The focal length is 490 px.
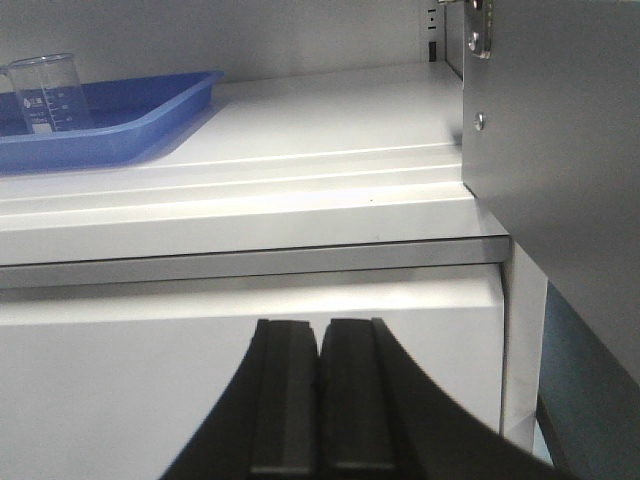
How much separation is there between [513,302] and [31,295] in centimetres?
31.0

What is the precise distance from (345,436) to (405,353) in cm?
2.6

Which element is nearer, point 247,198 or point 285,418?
point 285,418

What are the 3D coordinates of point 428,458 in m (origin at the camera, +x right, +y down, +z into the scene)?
(0.015, 0.033, 0.071)

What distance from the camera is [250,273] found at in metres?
0.31

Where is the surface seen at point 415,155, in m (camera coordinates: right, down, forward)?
(0.064, -0.045, 0.328)

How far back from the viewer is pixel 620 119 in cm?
14.7

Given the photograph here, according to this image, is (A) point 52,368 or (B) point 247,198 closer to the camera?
(B) point 247,198

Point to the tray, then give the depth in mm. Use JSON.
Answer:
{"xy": [130, 125], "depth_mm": 368}

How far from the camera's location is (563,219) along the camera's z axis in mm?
186

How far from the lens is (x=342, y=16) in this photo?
63.9cm

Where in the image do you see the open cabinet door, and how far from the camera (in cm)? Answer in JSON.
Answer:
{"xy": [570, 150], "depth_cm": 17.5}

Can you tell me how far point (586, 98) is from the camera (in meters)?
0.16

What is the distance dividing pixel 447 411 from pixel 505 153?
172 millimetres

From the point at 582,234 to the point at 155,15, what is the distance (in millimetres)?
639

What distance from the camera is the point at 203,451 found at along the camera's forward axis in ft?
0.24

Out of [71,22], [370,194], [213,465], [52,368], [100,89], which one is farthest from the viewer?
[71,22]

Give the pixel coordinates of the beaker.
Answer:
(46, 92)

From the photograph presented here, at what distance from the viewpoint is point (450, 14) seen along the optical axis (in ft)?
1.85

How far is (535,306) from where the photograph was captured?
0.983 feet
